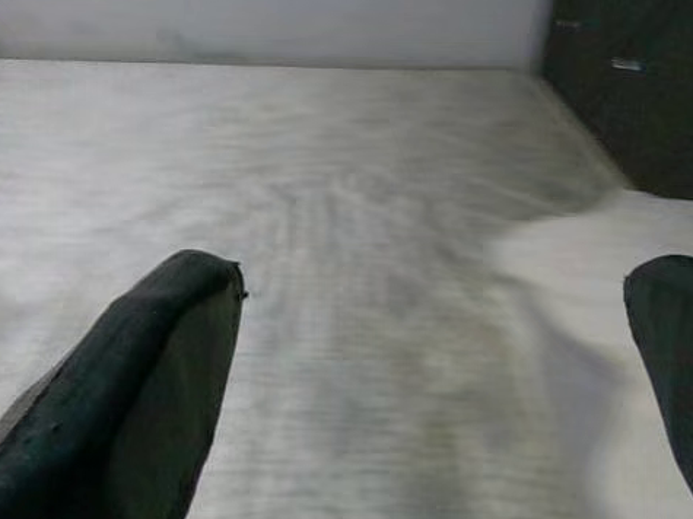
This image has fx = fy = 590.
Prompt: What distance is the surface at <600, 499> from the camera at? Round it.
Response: about 43 centimetres

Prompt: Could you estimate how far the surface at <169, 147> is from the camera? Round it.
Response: about 103 centimetres

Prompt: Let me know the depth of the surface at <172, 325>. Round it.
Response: about 8 centimetres

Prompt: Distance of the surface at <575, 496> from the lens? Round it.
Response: about 48 centimetres

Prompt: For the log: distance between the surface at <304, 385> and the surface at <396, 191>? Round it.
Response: about 40 centimetres

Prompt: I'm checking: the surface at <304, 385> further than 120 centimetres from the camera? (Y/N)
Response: N

